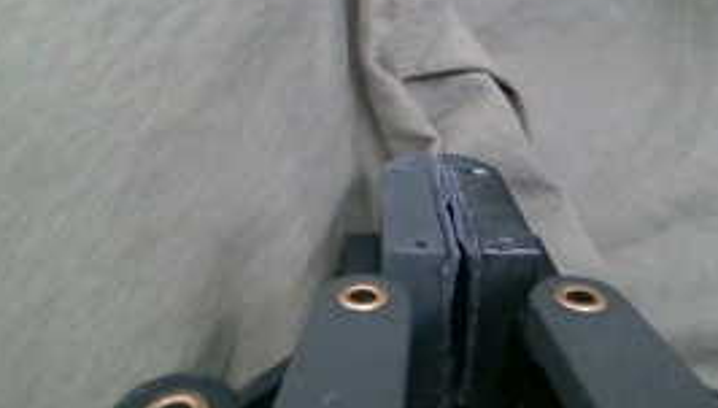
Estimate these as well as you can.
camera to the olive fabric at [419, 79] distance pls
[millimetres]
120 mm.
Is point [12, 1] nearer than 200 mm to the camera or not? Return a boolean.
True
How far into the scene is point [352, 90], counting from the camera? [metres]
0.119 m.
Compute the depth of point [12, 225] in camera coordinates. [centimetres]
9.8 cm.
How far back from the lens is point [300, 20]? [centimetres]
12.7 cm.
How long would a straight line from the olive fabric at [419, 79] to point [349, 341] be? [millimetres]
70 mm.
